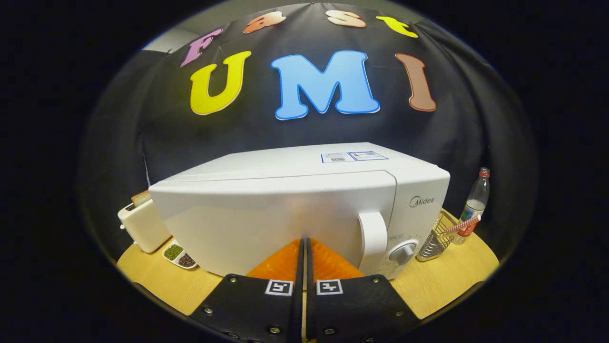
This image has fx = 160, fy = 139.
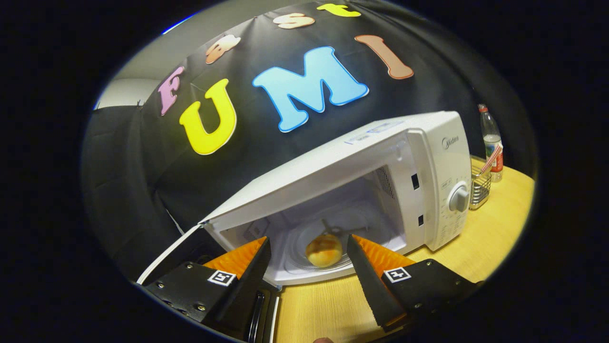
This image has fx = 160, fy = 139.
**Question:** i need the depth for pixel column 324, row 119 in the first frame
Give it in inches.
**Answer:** Looks like 18.2 in.

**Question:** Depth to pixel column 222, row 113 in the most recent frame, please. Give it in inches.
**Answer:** The camera is 19.2 in from pixel column 222, row 113 in the most recent frame.

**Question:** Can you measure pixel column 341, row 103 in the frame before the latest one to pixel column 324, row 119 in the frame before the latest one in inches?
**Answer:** Best guess: 3.3 in.

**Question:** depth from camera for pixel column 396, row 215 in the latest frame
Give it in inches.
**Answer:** I'd say 7.8 in.

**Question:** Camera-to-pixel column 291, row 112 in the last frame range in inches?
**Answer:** Maybe 18.9 in.

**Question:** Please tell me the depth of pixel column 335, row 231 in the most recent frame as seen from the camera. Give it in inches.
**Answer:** 13.2 in from the camera.

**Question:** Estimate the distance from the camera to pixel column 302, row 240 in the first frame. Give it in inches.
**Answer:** Pixel column 302, row 240 in the first frame sits about 5.2 in away.

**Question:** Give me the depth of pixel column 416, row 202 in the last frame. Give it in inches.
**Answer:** 6.4 in, roughly.

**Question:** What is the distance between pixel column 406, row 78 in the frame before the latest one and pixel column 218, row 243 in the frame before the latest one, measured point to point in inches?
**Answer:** The distance is about 27.3 in.

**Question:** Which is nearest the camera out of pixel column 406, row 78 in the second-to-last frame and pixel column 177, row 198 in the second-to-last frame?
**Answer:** Pixel column 177, row 198 in the second-to-last frame is closer to the camera.

